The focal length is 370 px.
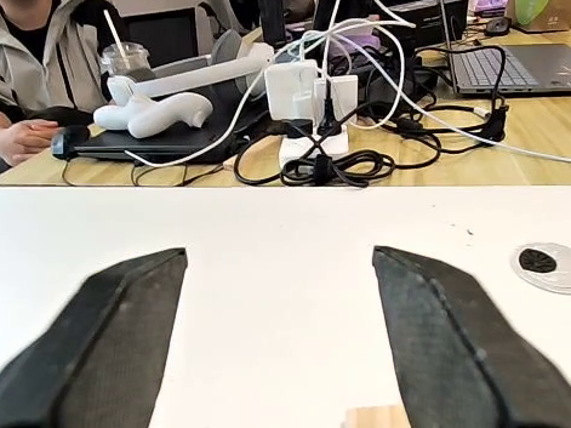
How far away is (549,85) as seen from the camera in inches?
23.73

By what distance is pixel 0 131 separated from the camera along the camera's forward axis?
79.0 cm

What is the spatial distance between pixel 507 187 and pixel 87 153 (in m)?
0.593

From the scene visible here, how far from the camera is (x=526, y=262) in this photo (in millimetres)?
291

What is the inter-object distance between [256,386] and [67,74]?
1.010 m

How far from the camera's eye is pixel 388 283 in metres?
0.088

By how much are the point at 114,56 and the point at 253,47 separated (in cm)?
29.9

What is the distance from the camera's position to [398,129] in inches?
21.70

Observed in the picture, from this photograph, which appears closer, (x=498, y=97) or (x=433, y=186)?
(x=433, y=186)

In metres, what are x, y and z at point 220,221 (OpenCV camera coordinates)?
(-0.071, 0.008, 0.394)

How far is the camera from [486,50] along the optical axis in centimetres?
82.3

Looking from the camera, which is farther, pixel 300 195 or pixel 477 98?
pixel 477 98

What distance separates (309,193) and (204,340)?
0.700 feet

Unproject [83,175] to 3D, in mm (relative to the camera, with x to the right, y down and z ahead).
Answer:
(-306, -58, 557)

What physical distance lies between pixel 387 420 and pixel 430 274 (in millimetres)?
157

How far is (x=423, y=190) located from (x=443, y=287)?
13.71 inches

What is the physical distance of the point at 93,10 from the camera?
0.961 meters

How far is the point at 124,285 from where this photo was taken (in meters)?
0.068

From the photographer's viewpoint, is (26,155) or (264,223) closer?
(264,223)

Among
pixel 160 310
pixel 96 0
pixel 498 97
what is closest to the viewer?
pixel 160 310

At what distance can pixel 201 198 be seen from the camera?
1.442 feet

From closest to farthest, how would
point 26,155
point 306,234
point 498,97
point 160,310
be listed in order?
point 160,310
point 306,234
point 498,97
point 26,155

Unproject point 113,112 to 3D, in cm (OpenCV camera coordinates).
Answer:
(-28.2, -16.6, 61.0)
